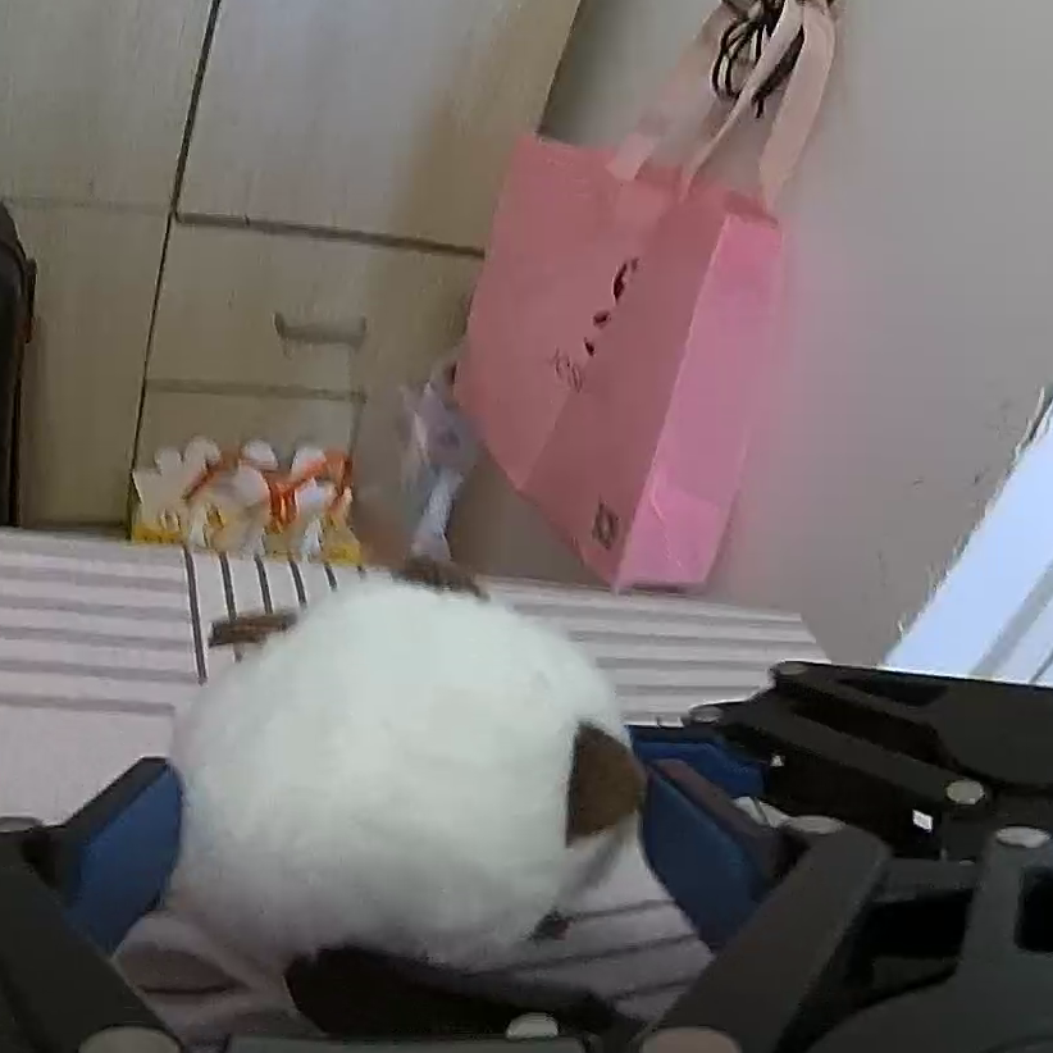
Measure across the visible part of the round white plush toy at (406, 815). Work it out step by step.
Real size ~ 6.2 cm
Edges: (406, 580), (406, 956)
Apparent size = 956 - 580 = 376 px
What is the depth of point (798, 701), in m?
0.19
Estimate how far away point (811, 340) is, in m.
0.56
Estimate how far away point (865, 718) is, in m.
0.18
